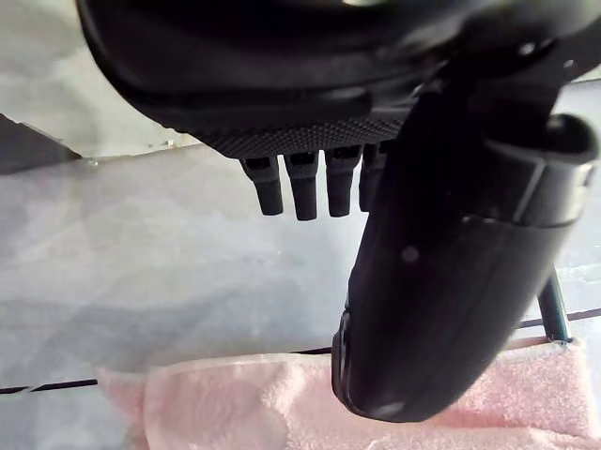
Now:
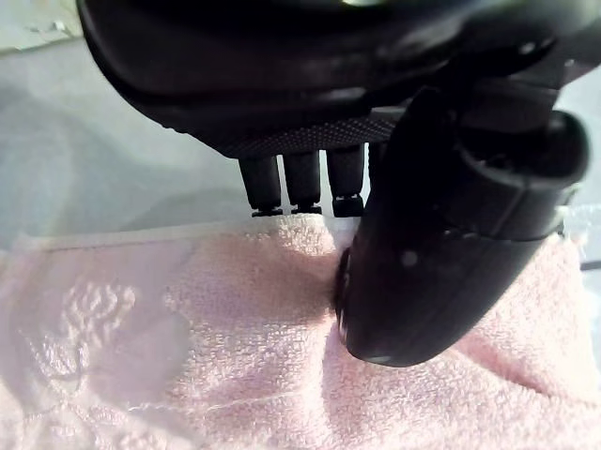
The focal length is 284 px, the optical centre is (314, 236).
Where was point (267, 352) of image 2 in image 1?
hidden
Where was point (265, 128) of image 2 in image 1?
on the gripper
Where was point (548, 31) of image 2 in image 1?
on the gripper
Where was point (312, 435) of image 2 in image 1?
out of view
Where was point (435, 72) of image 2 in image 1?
on the gripper
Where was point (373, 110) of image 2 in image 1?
on the gripper
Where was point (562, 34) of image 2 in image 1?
on the gripper
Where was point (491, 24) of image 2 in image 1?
on the gripper
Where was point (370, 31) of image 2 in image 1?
on the gripper
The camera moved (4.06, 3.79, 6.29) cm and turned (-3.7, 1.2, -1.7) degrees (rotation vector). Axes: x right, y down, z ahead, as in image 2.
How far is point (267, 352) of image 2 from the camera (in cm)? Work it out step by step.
Same point in image 1: hidden, so can't triangulate
Estimated depth ≈ 10.6 cm
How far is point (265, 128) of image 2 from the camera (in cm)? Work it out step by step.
Same point in image 1: it moves with the camera, so can't triangulate
Estimated depth ≈ 6.5 cm
